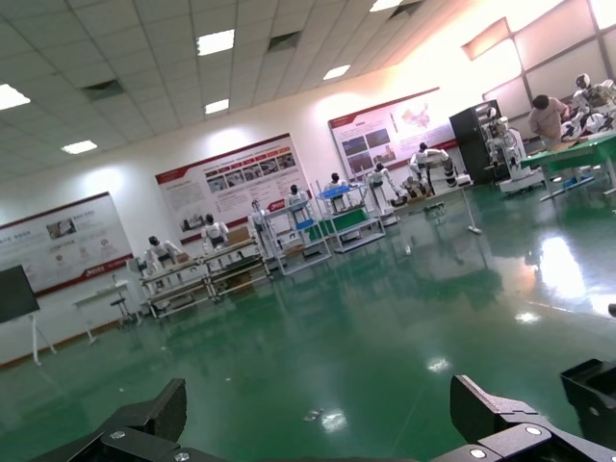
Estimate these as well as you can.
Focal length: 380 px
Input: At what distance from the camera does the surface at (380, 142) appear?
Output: 8.48 m
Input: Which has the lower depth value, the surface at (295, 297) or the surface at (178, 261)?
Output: the surface at (295, 297)
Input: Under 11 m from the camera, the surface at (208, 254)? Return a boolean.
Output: true
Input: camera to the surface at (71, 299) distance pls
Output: 7.23 m
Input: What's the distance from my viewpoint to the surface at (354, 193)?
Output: 7.46 m
